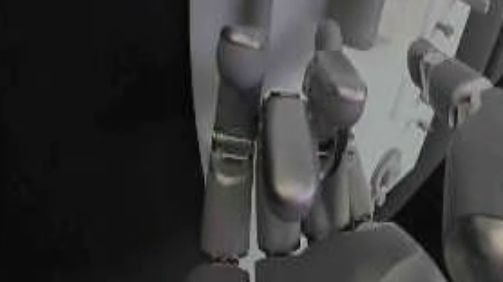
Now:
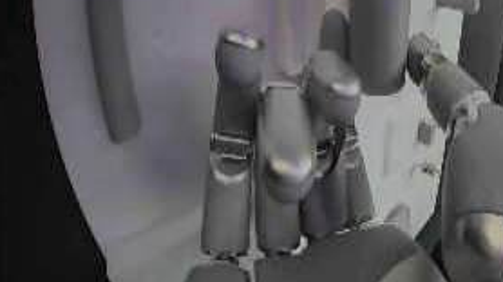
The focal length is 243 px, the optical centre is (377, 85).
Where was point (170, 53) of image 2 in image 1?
out of view
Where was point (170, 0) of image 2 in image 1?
out of view
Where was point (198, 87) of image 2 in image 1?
[287, 28]
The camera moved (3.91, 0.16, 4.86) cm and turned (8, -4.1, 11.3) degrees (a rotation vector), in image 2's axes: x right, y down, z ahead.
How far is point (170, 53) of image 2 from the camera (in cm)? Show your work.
In image 1: out of view, so can't triangulate
Estimated depth ≈ 8.5 cm
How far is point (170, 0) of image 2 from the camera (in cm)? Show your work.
In image 1: out of view, so can't triangulate
Estimated depth ≈ 8.1 cm
